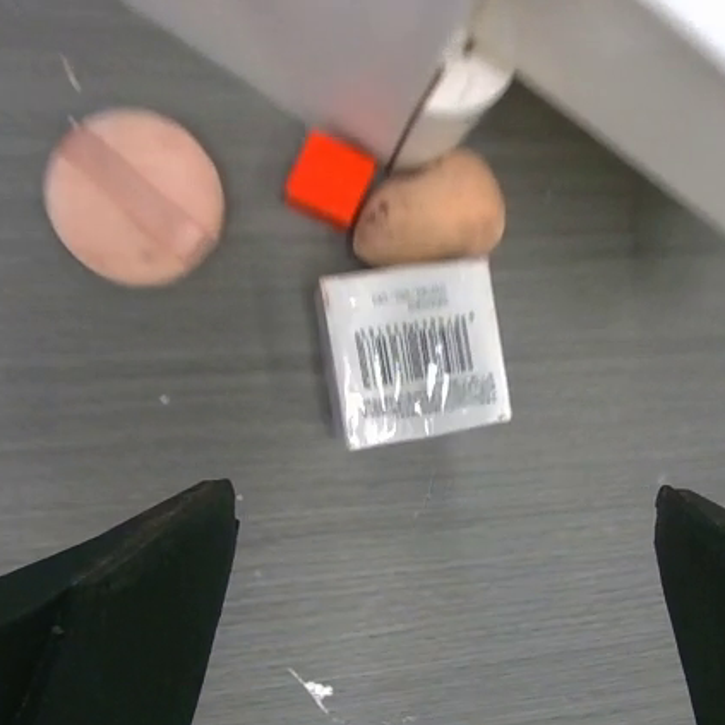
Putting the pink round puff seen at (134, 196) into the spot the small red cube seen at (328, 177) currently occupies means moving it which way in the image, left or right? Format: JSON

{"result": "right"}

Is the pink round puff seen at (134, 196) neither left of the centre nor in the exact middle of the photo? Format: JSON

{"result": "no"}

